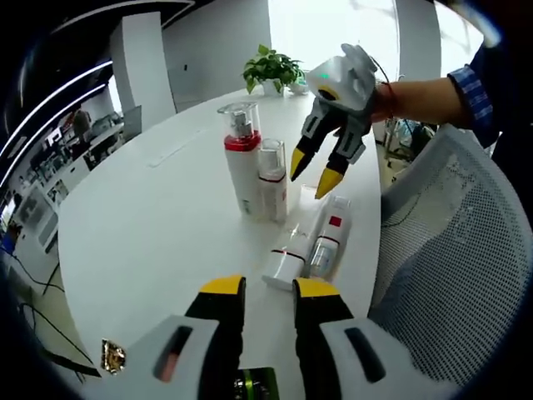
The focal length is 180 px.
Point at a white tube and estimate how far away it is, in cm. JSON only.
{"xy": [289, 254], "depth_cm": 18.9}
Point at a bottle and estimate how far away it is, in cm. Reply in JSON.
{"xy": [272, 174], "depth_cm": 19.7}
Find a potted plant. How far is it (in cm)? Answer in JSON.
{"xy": [271, 68], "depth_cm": 83.7}
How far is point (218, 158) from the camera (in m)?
0.424
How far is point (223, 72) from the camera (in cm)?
240.2
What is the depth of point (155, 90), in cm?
199.9
